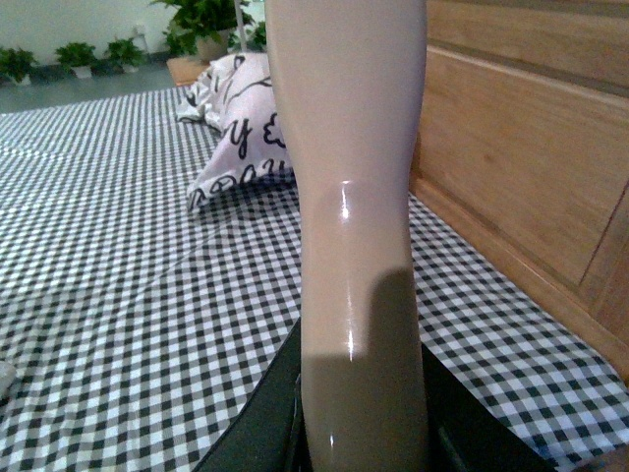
Which is the more faraway one, the spot at pixel (297, 49) or the spot at pixel (201, 29)?
The spot at pixel (201, 29) is deeper.
Guess how far the spot at pixel (127, 421) is from the lens.
I'd estimate 38cm.
Which object, the spot at pixel (89, 310) or the spot at pixel (412, 95), has more distance to the camera?
The spot at pixel (89, 310), I'd say.
ok so the spot at pixel (453, 324) and the spot at pixel (619, 326), which one is further away from the camera in this shot
The more distant is the spot at pixel (453, 324).
What's the length of the vector from the spot at pixel (127, 421) to the spot at pixel (297, 49)?
Roughly 40cm in a straight line.
